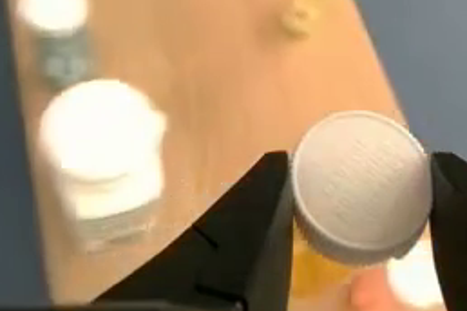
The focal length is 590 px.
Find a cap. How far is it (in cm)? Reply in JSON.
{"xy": [361, 169], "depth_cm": 10.6}
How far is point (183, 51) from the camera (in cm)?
32.7
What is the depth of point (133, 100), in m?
0.218
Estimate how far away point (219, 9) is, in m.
0.346
